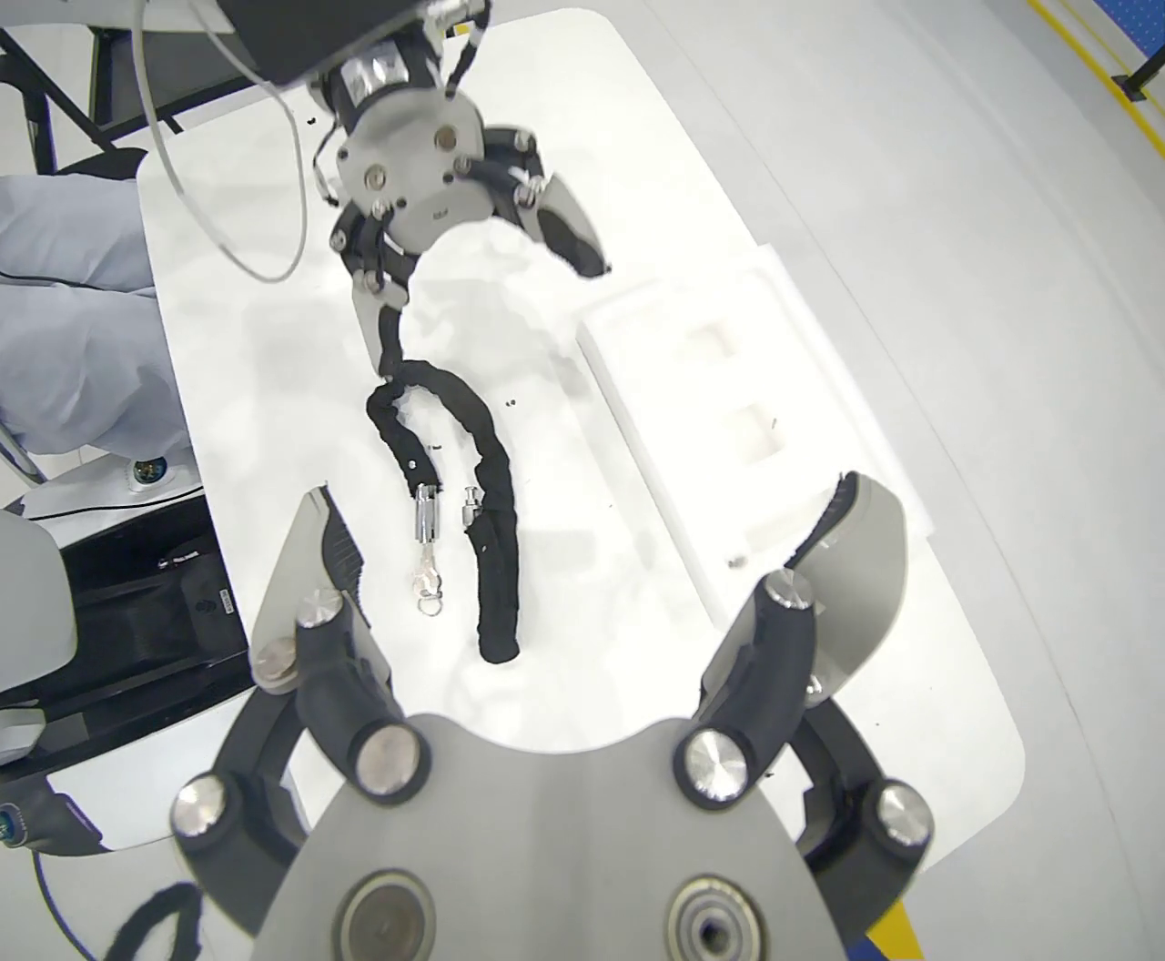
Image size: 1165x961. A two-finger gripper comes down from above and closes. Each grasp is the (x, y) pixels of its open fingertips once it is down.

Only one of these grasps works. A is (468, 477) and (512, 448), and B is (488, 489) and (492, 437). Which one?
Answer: A

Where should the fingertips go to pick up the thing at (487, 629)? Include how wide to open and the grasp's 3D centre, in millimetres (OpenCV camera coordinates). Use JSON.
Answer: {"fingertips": [[462, 499], [524, 467]], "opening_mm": 63, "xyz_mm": [-72, 15, 394]}

